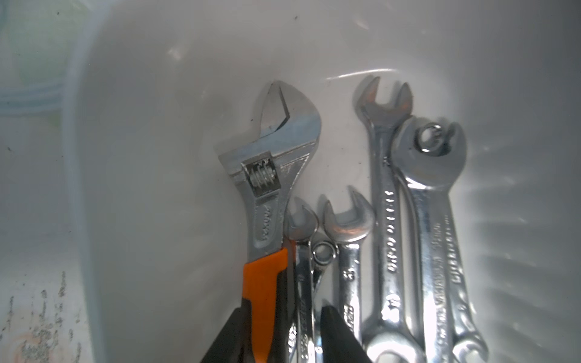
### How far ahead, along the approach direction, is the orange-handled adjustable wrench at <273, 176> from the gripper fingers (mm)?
That'd be 41 mm.

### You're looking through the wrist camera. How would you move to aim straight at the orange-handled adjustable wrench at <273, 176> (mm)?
6 mm to the left and 45 mm up in the tool frame.

